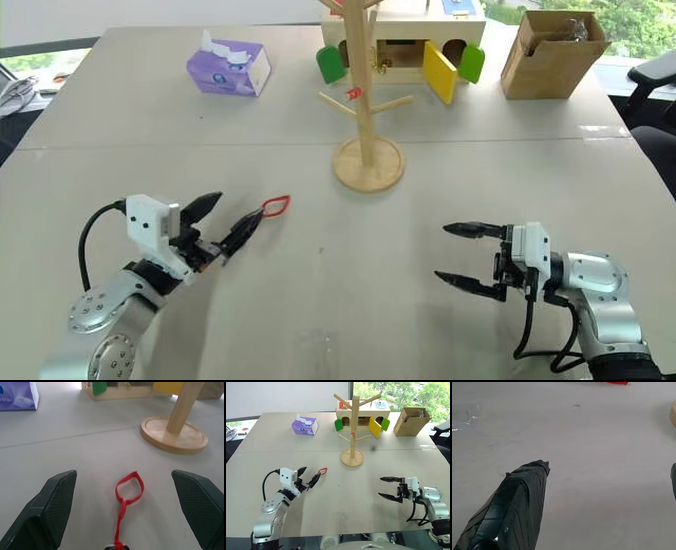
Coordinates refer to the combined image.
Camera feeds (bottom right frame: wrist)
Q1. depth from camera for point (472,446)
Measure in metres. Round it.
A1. 0.22 m.

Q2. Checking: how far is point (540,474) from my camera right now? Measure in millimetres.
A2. 95 mm.

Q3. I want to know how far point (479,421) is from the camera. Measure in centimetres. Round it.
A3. 25 cm.

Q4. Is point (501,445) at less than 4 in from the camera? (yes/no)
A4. No.

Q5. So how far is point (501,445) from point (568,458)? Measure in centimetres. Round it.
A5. 7 cm.

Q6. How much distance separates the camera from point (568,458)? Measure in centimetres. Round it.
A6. 20 cm.

